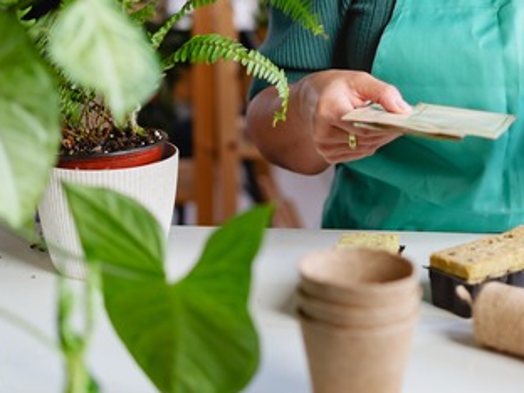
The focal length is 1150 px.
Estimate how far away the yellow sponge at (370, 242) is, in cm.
118.6
